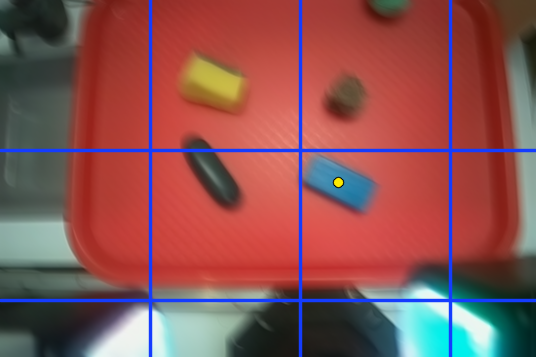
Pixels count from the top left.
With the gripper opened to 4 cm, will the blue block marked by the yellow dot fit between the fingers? Yep.
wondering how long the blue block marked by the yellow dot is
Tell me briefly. 6.0 cm or so.
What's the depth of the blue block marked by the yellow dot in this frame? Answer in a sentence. The depth is 27.0 cm.
